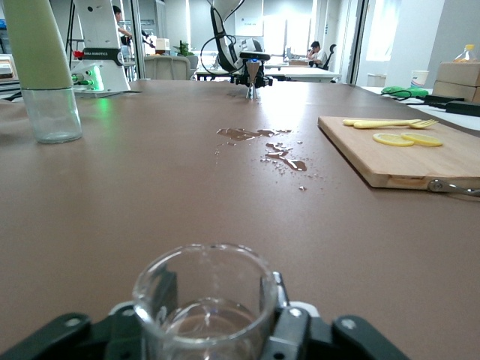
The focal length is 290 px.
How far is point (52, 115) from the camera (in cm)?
44.6
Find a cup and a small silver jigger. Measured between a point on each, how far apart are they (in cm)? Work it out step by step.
Cup: pixel (205, 298), depth ≈ 15.4 cm
Small silver jigger: pixel (252, 65), depth ≈ 93.2 cm
Offset across the image ≈ 43.8 cm
Depth offset = 93.2 - 15.4 = 77.8 cm
Total distance = √(offset across the image² + depth offset²) = √(43.8² + 77.8²) = 89.3 cm
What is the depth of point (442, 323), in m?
0.16
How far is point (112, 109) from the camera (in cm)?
74.4
